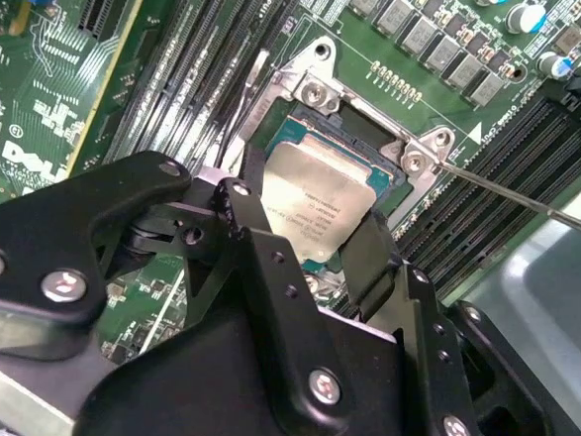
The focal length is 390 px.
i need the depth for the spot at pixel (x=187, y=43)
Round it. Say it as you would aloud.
thirteen centimetres
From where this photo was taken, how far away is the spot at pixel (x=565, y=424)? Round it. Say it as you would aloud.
nine centimetres
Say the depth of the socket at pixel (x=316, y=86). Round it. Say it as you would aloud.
thirteen centimetres
